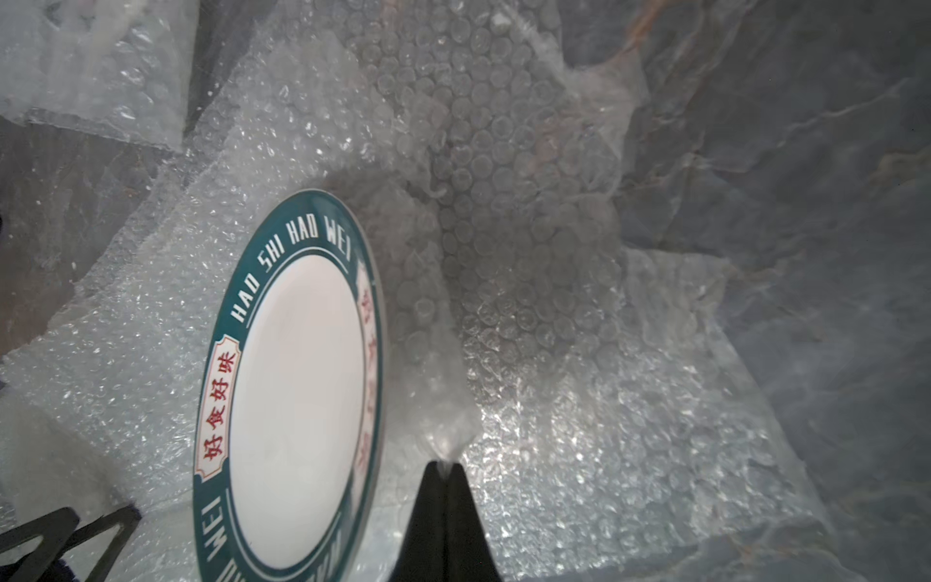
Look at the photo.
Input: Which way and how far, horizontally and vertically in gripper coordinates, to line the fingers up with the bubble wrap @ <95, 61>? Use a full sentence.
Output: To line the gripper up with the bubble wrap @ <95, 61> in its own frame, it should move 20.9 cm to the left and 11.5 cm up.
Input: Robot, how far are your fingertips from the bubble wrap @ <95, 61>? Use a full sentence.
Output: The bubble wrap @ <95, 61> is located 28.7 cm from the end effector's fingertips.
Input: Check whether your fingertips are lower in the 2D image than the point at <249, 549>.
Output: No.
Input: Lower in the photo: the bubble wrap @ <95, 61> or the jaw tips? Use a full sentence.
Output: The jaw tips are lower in the photo.
